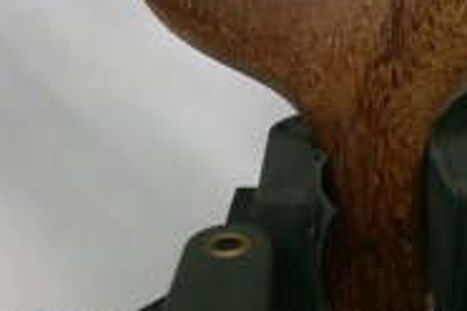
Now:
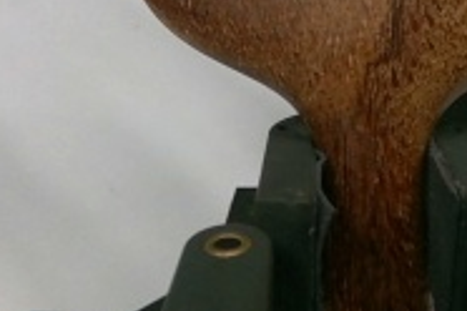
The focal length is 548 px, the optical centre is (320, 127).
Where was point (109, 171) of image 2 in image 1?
[100, 162]
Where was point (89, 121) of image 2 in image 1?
[80, 110]
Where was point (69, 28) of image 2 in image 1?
[61, 16]
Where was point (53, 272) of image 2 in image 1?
[43, 263]
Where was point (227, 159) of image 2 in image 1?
[220, 150]
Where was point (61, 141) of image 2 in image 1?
[52, 130]
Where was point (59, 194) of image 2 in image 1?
[49, 184]
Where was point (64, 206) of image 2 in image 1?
[54, 197]
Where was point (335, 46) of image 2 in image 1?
moved
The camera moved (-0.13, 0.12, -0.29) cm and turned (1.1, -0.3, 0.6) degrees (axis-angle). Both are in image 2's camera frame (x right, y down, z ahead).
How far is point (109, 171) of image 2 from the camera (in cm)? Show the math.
Match in image 1: (100, 162)
Lens distortion: small
Without the rotation = (100, 162) rotated by (-1.1, 0.3, -0.6) degrees = (103, 175)
Parallax in x = 103 - 109 = -6 px, too small to triangulate
Estimated depth ≈ 24.0 cm
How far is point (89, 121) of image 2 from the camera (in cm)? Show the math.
Match in image 1: (80, 110)
Lens distortion: small
Without the rotation = (80, 110) rotated by (-1.1, 0.3, -0.6) degrees = (83, 123)
Parallax in x = 83 - 89 = -6 px, too small to triangulate
Estimated depth ≈ 25.9 cm
